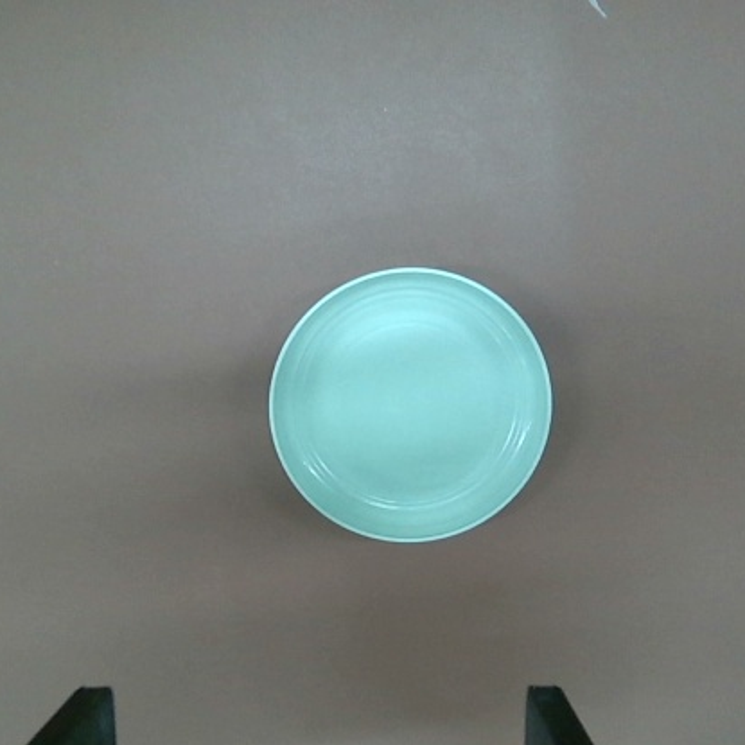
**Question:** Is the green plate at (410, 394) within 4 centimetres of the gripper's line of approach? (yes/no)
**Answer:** no

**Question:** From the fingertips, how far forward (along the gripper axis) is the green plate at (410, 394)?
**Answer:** 35.0 centimetres

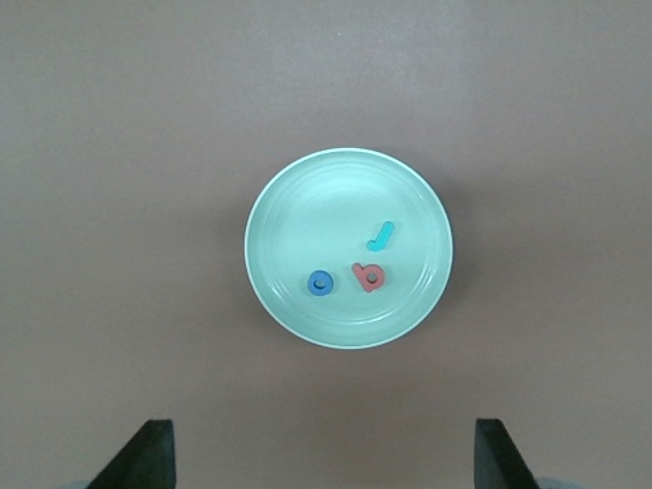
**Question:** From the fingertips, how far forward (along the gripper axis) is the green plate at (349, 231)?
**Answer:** 34.6 centimetres

